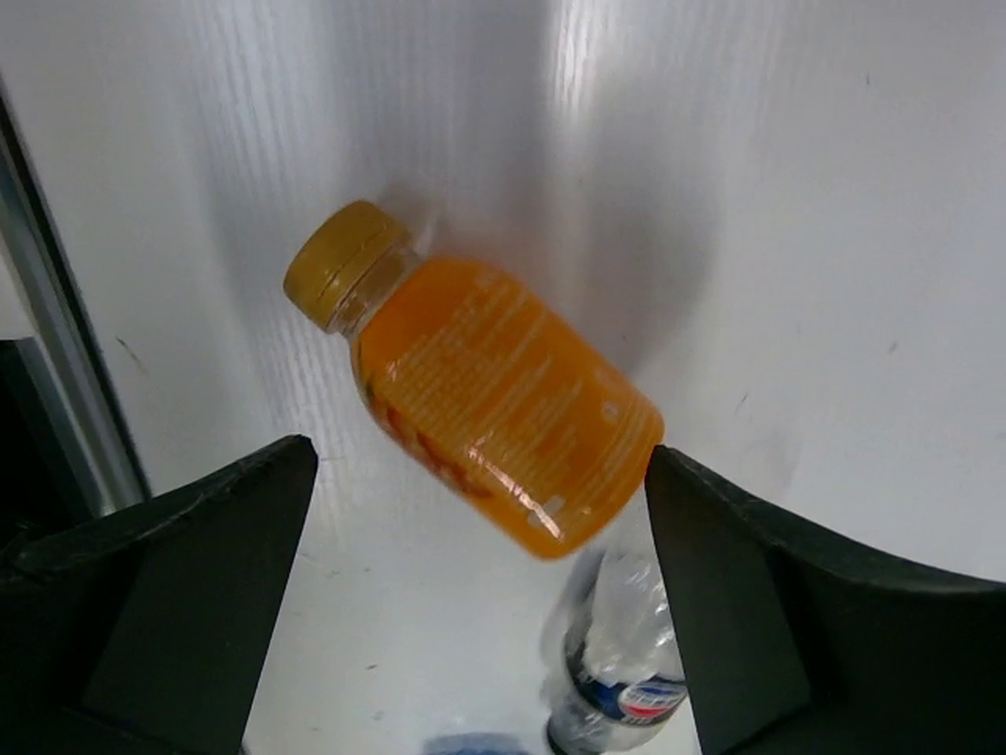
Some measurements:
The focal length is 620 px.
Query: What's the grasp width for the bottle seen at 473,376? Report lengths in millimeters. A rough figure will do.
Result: ~57 millimeters.
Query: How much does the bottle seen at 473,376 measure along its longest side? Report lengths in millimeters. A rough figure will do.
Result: ~114 millimeters.
